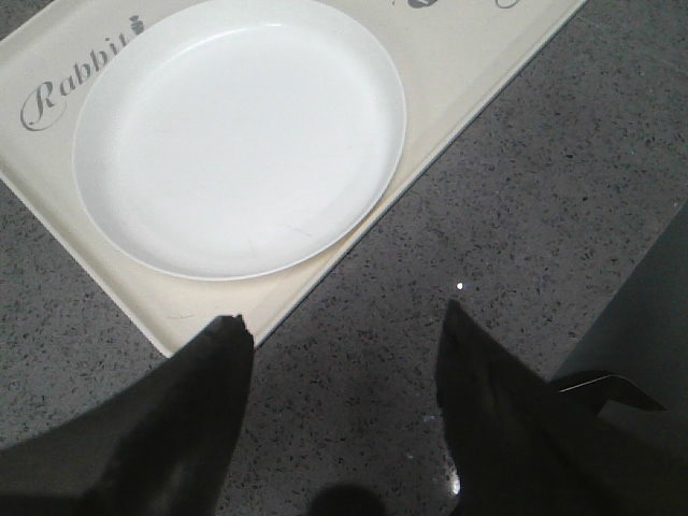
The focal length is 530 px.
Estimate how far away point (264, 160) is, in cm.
29.9
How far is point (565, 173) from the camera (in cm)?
28.2
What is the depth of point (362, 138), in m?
0.298
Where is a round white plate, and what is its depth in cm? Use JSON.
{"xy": [240, 139], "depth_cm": 30.6}
